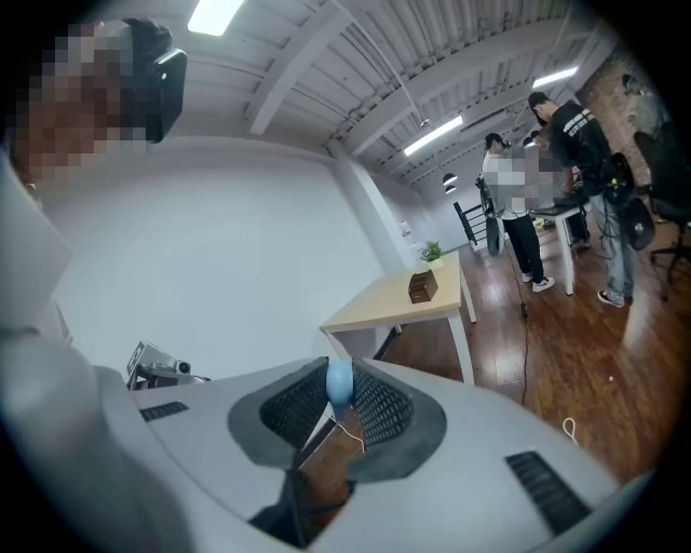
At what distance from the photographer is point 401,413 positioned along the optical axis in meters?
0.059

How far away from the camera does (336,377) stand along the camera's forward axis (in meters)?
0.097

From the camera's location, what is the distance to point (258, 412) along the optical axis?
0.156ft

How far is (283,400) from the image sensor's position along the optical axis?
62 mm

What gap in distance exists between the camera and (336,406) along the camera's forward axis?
0.093 meters
